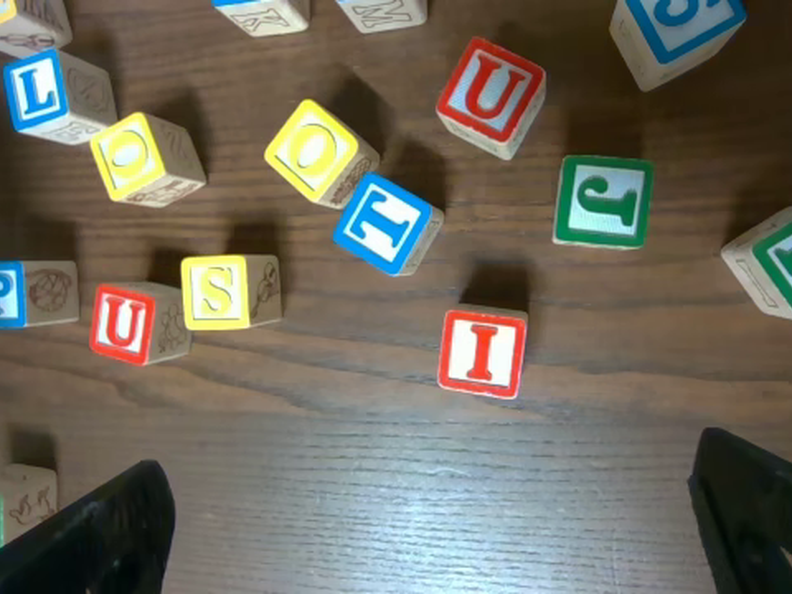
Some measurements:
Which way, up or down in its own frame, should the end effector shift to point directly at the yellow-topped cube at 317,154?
up
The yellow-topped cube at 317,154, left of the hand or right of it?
left
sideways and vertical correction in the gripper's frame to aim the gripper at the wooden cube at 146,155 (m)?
0.113 meters left, 0.032 meters up
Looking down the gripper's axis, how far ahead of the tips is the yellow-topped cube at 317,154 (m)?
approximately 0.137 meters
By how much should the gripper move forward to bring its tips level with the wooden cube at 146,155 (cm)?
approximately 15.3 centimeters
